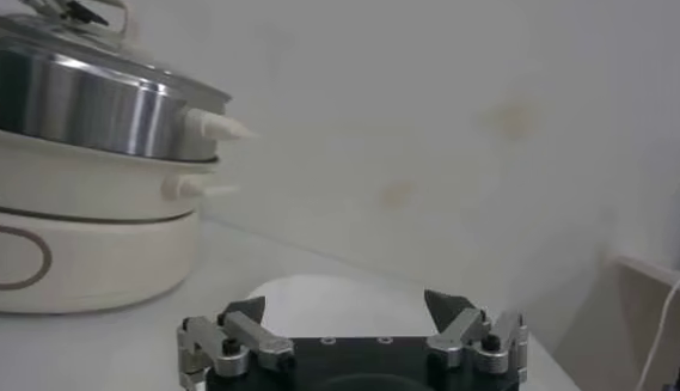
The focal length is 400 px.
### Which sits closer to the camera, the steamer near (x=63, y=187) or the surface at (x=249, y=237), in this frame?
steamer near (x=63, y=187)

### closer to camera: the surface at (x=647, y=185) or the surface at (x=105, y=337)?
surface at (x=105, y=337)

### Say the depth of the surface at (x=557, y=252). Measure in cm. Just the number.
70.7

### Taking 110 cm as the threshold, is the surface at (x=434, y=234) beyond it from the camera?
No

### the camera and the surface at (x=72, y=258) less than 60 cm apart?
Yes

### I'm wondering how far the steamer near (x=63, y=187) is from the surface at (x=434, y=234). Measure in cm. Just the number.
57.6

